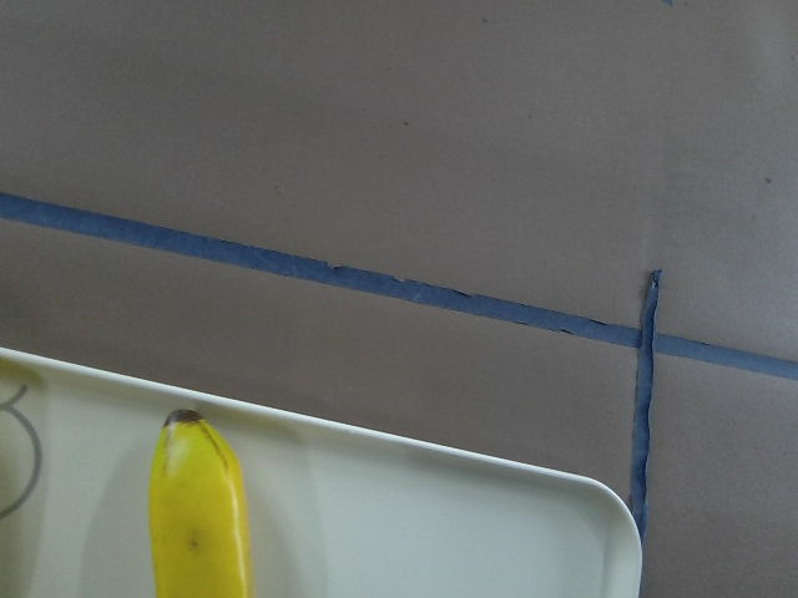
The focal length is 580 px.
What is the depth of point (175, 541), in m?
0.187
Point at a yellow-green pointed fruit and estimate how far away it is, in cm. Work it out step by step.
Pixel: (197, 501)
Edge pixels: (150, 507), (246, 502)
Apparent span = sqrt((246 - 150)^2 + (507 - 502)^2) = 96 px
True span ≈ 3.1 cm
Distance = focal length * true span / apparent span = 580 * 3.1 / 96 = 18.7 cm
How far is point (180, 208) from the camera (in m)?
0.244
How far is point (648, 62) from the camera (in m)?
0.329
